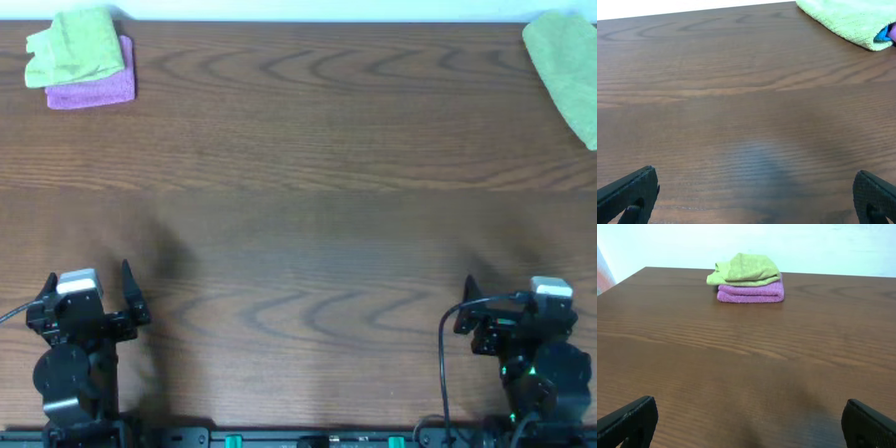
Query: Depth reading at the blue cloth at (883, 34)?
Result: 34.7 cm
Query: If I'm looking through this camera, how far away is pixel (657, 36)?
Result: 46.0 cm
Query: I want to know how far pixel (869, 44) is from the camera.
Result: 34.0 cm
Query: What's the distance from my viewpoint to pixel (837, 211)?
Result: 19.4 cm
Query: Say the depth of pixel (609, 142).
Result: 27.5 cm
Query: I want to know how far the blue cloth at (883, 34) is from pixel (623, 144).
Result: 45.1 cm
Query: Depth reading at pixel (635, 144)?
Result: 26.9 cm
